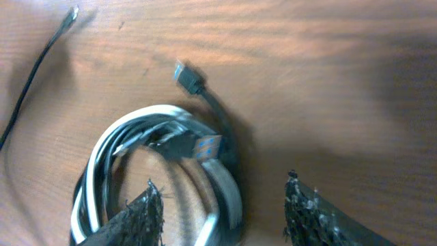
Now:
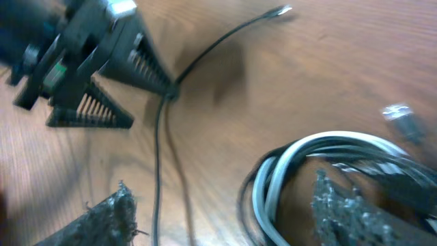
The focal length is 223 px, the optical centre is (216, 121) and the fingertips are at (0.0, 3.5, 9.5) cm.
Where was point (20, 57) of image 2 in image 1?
out of view
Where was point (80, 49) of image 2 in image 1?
out of view
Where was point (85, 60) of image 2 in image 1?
out of view
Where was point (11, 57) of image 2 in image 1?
out of view
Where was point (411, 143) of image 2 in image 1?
[195, 94]
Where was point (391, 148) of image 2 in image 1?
[172, 110]
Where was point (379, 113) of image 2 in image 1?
[172, 78]
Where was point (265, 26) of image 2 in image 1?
[73, 34]
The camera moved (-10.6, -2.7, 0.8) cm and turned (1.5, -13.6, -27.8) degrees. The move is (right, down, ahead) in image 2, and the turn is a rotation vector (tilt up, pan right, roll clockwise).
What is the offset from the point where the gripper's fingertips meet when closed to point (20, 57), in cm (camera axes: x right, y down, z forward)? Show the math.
Match in image 1: out of view, so can't triangulate
Estimated depth ≈ 14.5 cm
Right of the camera ≈ -12.9 cm
Down from the camera ≈ -4.2 cm
From the fingertips = (right, down, depth) - fingertips = (-12.9, -4.2, 14.5) - (0.0, 3.5, 9.5) = (-12.9, -7.7, 5.0) cm
Between the fingers? no
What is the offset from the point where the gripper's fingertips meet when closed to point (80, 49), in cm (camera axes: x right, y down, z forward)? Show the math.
Match in image 1: out of view, so can't triangulate
Estimated depth ≈ 13.8 cm
Right of the camera = (x - centre x) * depth / focal length = (80 - 216) * 13.8 / 223 = -8.4 cm
Down from the camera = (y - centre y) * depth / focal length = (49 - 121) * 13.8 / 223 = -4.5 cm
From the fingertips = (right, down, depth) - fingertips = (-8.4, -4.5, 13.8) - (0.0, 3.5, 9.5) = (-8.4, -8.0, 4.3) cm
Between the fingers? no
